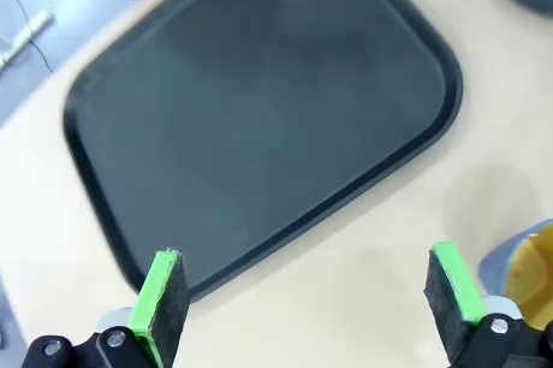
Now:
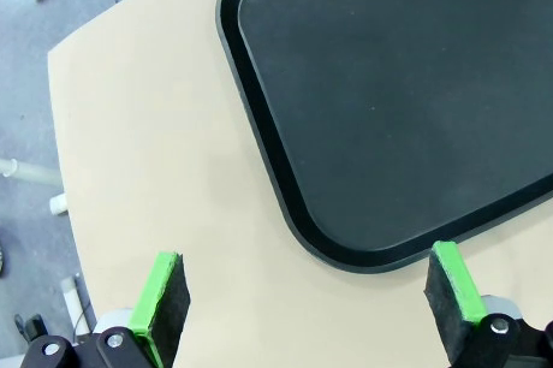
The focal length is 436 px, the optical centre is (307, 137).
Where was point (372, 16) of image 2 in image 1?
[168, 105]
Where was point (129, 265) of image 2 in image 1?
[48, 316]
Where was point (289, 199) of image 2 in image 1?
[127, 256]
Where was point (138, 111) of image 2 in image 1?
[34, 204]
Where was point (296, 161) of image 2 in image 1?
[131, 228]
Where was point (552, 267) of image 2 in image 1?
[331, 284]
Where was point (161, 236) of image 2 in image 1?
[63, 293]
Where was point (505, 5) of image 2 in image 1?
[268, 70]
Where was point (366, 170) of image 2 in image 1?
[175, 227]
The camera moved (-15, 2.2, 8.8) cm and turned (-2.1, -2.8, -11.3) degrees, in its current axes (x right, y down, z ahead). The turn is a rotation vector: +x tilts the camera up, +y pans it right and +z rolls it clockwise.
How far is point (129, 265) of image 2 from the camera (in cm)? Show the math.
Match in image 1: (48, 316)
Lens distortion: too large to triangulate
Estimated depth ≈ 31.4 cm
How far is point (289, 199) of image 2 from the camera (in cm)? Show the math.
Match in image 1: (127, 256)
Lens distortion: too large to triangulate
Estimated depth ≈ 28.5 cm
